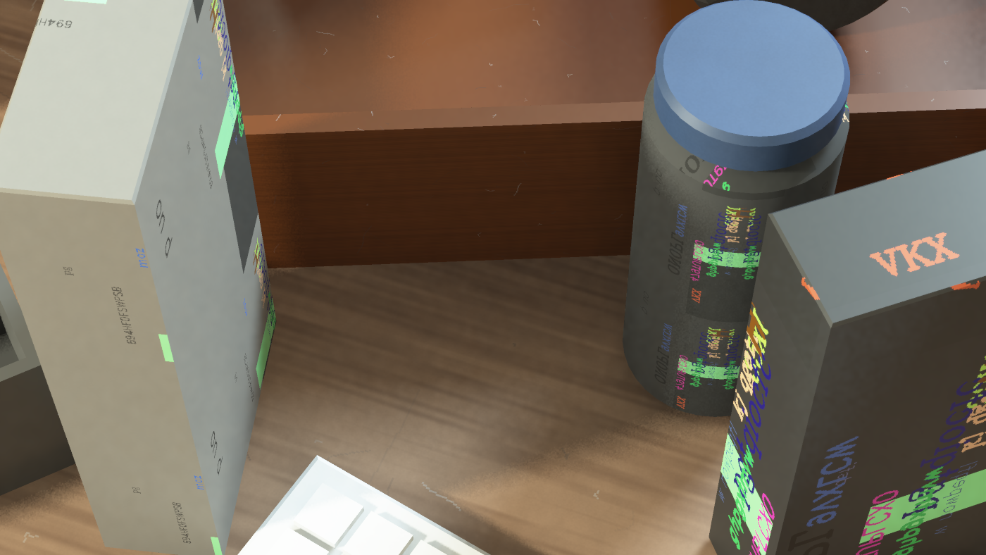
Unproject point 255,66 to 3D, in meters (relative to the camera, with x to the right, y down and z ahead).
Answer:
(-0.091, -0.081, 0.754)

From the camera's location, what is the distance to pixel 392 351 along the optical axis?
0.682 m

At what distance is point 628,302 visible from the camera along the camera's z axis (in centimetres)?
65.0

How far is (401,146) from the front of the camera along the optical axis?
65.0cm

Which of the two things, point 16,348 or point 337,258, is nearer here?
point 16,348

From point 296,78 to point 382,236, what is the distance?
0.305ft

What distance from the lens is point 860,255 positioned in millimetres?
489

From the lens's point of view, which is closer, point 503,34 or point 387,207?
point 387,207

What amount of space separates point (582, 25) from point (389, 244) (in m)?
0.133

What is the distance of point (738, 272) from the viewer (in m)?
0.591

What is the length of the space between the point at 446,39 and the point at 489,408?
0.166 metres

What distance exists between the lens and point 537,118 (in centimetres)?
64.5

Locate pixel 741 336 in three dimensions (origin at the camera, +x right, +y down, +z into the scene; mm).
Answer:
(78, 18, 620)

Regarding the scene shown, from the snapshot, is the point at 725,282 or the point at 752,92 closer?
the point at 752,92

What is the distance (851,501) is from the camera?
56.3cm

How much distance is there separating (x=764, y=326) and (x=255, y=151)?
0.663 feet

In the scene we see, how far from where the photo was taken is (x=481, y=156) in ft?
2.152
